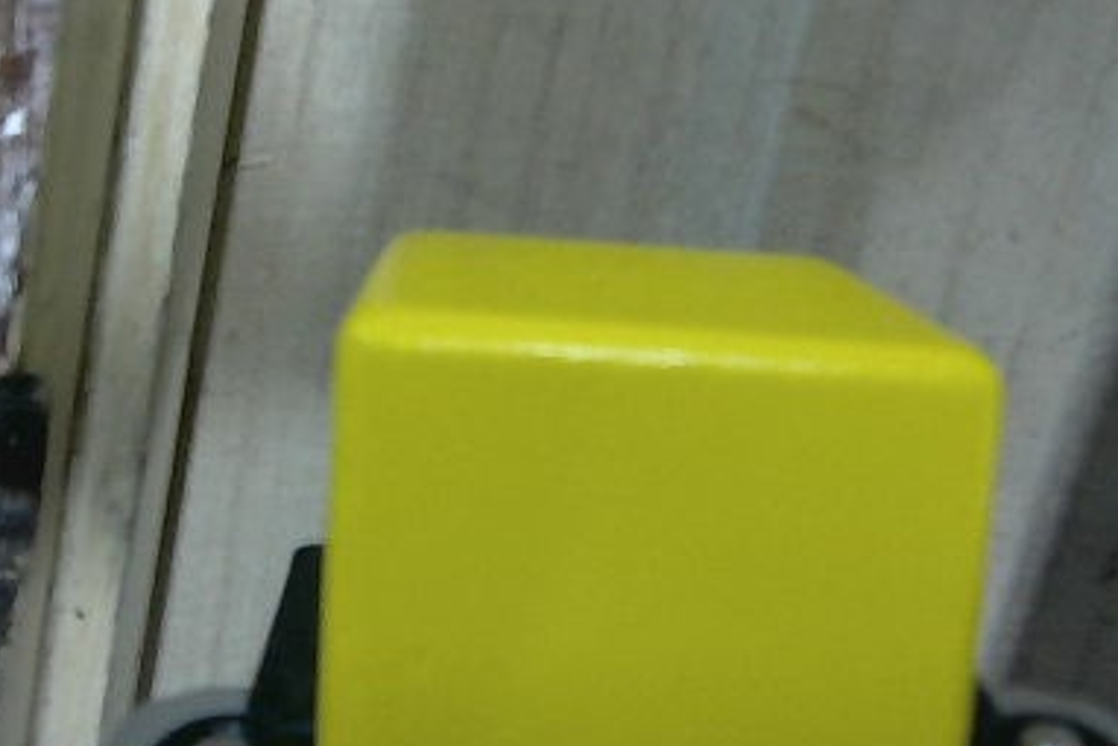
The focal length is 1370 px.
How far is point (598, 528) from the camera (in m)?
0.112
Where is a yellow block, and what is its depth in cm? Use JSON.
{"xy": [657, 539], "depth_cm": 11.3}
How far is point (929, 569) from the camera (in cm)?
11.2
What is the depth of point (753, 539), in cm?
11.2
